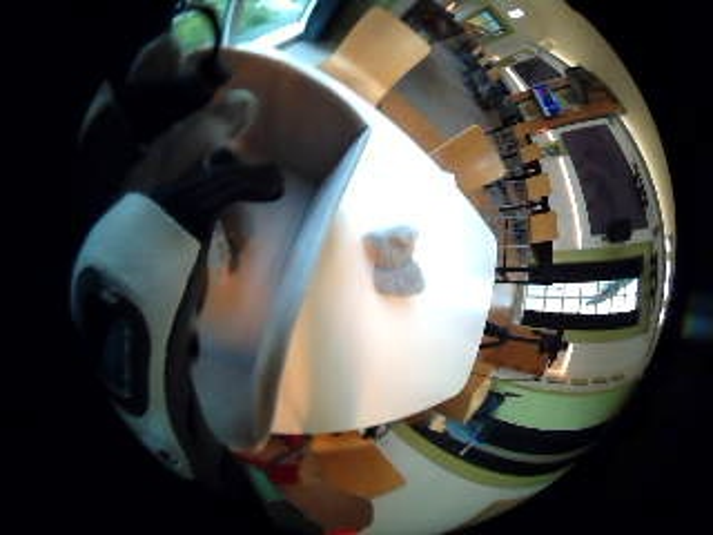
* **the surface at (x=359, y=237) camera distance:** 0.304 m.
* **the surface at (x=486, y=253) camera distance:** 0.599 m.
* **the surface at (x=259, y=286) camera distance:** 0.219 m.
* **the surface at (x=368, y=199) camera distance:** 0.315 m.
